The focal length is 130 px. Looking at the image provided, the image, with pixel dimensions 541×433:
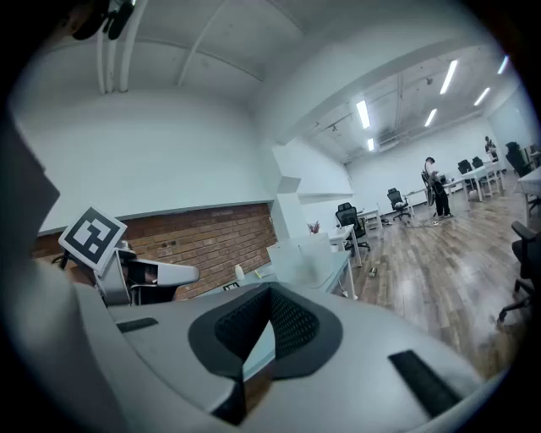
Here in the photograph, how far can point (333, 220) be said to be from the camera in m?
2.766

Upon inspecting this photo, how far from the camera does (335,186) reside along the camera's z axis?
3.080 m

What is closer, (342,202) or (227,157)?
(227,157)

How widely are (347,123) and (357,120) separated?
0.302 m

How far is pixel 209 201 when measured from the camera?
0.967m

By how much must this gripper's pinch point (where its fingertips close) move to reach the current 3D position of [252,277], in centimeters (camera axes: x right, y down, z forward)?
(-13.6, 46.3, 85.3)

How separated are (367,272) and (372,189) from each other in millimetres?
4081

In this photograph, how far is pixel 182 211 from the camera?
34.90 inches

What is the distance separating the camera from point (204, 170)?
100.3 cm

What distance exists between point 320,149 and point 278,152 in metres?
2.561

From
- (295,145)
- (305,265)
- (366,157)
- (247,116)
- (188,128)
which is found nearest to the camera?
(305,265)

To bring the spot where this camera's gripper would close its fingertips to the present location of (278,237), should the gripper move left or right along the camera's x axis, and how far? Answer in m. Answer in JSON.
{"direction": "right", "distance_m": 0.108}

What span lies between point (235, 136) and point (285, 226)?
119.3 cm

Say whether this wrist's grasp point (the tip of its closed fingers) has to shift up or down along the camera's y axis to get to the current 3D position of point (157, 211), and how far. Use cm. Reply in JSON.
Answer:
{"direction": "up", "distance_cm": 7.2}

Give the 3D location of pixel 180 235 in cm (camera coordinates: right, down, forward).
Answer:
(-69.2, 16.8, 86.3)

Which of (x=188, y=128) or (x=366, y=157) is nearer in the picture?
(x=188, y=128)

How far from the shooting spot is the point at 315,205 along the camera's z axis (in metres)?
2.359

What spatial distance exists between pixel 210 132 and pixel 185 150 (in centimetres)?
38.1

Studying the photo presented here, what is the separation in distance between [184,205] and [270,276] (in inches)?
32.19

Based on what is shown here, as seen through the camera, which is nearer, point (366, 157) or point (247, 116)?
point (247, 116)

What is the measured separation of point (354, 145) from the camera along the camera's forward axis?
12.146ft

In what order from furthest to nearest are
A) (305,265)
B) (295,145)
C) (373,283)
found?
1. (295,145)
2. (373,283)
3. (305,265)

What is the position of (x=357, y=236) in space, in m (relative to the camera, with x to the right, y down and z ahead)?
(1.813, 0.466, 2.314)

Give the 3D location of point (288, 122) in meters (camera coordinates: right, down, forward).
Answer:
(0.214, -1.054, 1.279)

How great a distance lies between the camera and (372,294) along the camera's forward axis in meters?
1.092

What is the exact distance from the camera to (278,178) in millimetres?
1378

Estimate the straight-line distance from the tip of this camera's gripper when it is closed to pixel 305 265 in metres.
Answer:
0.588
